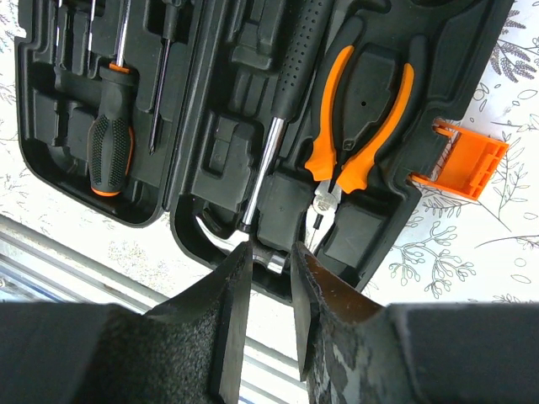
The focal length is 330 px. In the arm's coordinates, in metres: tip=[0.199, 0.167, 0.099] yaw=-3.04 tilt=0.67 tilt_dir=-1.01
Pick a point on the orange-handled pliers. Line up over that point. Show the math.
Orange-handled pliers: at (339, 176)
Where the gripper would land: (307, 207)
Error right in the image ≈ 0.019 m
Error up in the image ≈ 0.021 m
Image right, in the arm's axes = (cos(yaw), sin(yaw)) = (cos(-3.04), sin(-3.04)) = (-0.995, -0.101)
Image up, in the arm's axes = (-sin(yaw), cos(yaw)) = (0.101, -0.995)
Move = error right * image right + error up * image up = 0.019 * (-0.995, -0.101) + 0.021 * (0.101, -0.995) = (-0.017, -0.023) m
New position = tip + move = (0.199, 0.167) + (-0.017, -0.023) = (0.182, 0.144) m
Distance to move = sqrt((-0.017)^2 + (-0.023)^2) = 0.029 m
Lined up before moving (within 0.02 m)? 0.029 >= 0.02, so no
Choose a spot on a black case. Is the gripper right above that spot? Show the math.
Black case: at (227, 54)
Where the gripper would land: (307, 207)
Error right in the image ≈ -0.052 m
Error up in the image ≈ 0.093 m
Image right, in the arm's axes = (cos(yaw), sin(yaw)) = (cos(-3.04), sin(-3.04)) = (-0.995, -0.101)
Image up, in the arm's axes = (-sin(yaw), cos(yaw)) = (0.101, -0.995)
Move = error right * image right + error up * image up = -0.052 * (-0.995, -0.101) + 0.093 * (0.101, -0.995) = (0.061, -0.087) m
New position = tip + move = (0.199, 0.167) + (0.061, -0.087) = (0.260, 0.080) m
Distance to move = sqrt(0.061^2 + (-0.087)^2) = 0.106 m
Lined up (within 0.02 m)? 0.106 >= 0.02, so no
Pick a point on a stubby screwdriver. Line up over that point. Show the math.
Stubby screwdriver: at (111, 136)
Where the gripper would land: (307, 207)
Error right in the image ≈ -0.142 m
Error up in the image ≈ 0.043 m
Image right, in the arm's axes = (cos(yaw), sin(yaw)) = (cos(-3.04), sin(-3.04)) = (-0.995, -0.101)
Image up, in the arm's axes = (-sin(yaw), cos(yaw)) = (0.101, -0.995)
Move = error right * image right + error up * image up = -0.142 * (-0.995, -0.101) + 0.043 * (0.101, -0.995) = (0.146, -0.028) m
New position = tip + move = (0.199, 0.167) + (0.146, -0.028) = (0.345, 0.139) m
Distance to move = sqrt(0.146^2 + (-0.028)^2) = 0.149 m
Lined up before moving (within 0.02 m)? 0.149 >= 0.02, so no
